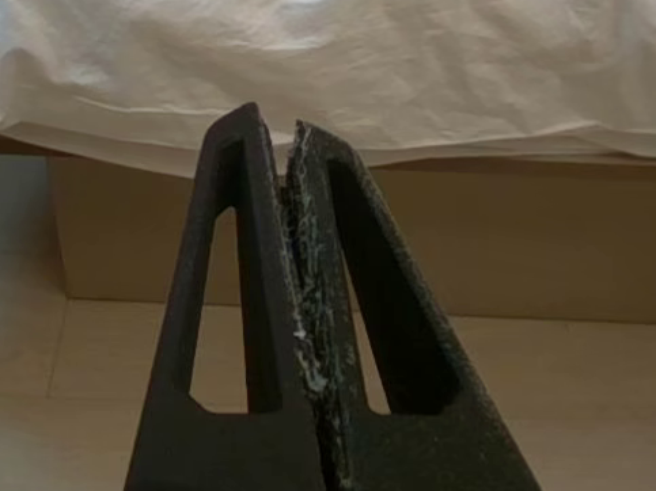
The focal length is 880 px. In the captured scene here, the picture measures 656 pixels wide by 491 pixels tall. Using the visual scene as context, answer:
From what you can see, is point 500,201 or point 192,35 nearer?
point 192,35

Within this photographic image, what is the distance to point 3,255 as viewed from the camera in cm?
101.1

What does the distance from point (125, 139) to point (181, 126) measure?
0.166 ft

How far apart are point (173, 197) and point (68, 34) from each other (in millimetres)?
304

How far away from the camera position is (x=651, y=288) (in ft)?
3.31

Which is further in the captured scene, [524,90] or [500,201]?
[500,201]

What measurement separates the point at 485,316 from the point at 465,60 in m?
0.47

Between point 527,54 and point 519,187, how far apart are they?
272mm

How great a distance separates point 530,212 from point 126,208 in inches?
15.94

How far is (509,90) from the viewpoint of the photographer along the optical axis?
648 mm

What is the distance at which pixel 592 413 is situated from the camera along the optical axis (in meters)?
0.97

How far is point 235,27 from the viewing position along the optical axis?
22.75 inches

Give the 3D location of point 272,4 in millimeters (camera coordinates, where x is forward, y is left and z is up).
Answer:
(579, 38, 161)

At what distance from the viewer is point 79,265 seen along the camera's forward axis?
940 millimetres

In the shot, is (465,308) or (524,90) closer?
(524,90)

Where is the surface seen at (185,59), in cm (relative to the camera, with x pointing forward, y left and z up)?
(58.9, 9.8, 12.7)

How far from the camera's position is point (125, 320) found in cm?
97.1

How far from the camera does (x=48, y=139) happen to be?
2.240 feet

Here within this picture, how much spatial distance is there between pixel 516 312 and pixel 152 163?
505 mm

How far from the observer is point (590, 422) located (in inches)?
37.83

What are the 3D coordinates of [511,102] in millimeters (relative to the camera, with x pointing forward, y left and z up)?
(657, -131, 105)
